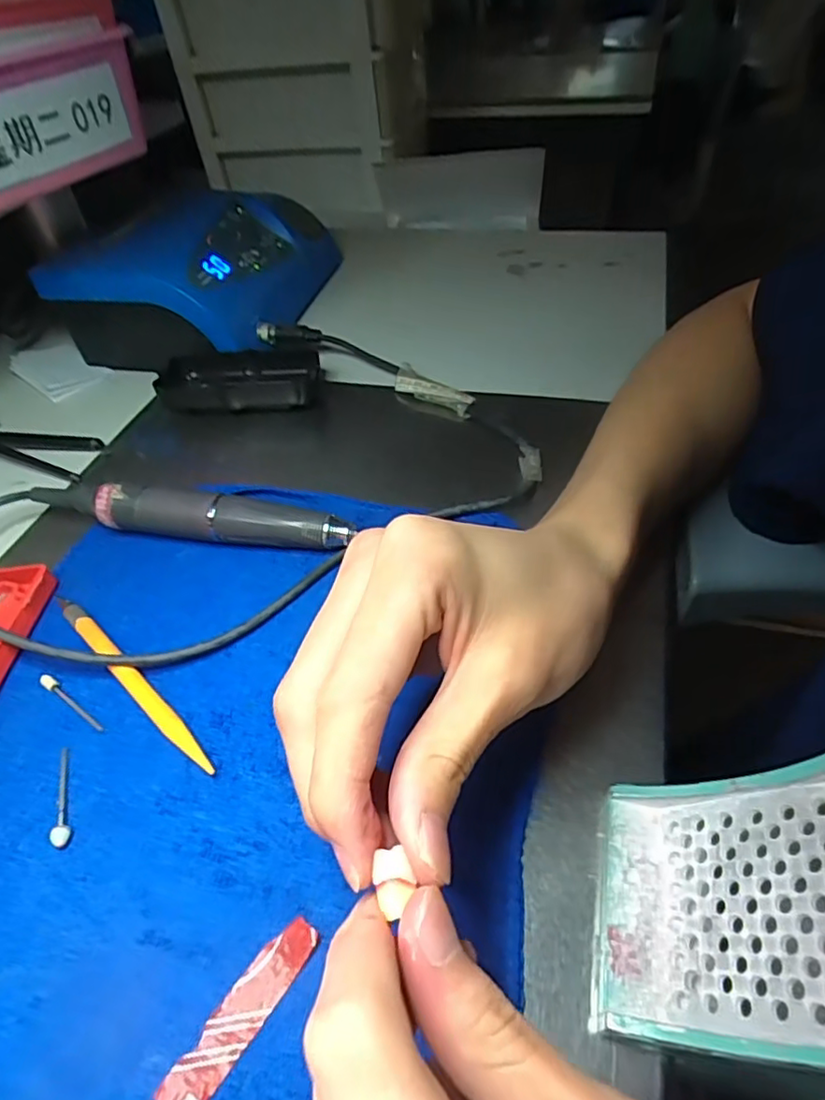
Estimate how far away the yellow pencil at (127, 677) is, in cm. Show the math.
Edges: (61, 600), (214, 774)
Actual span across the line of sight ≈ 10.6 cm
Span in pixels = √((214 − 61)² + (774 − 600)²) = 232 px
Focal length ≈ 600 px
Depth = focal length × actual span / span in pixels = 600 × 10.6 / 232 = 27.4 cm
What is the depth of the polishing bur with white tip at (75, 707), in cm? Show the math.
Edges: (39, 676), (103, 730)
Actual span across the line of sight ≈ 3.7 cm
Span in pixels = √((103 − 39)² + (730 − 676)²) = 84 px
Depth = focal length × actual span / span in pixels = 600 × 3.7 / 84 = 26.4 cm
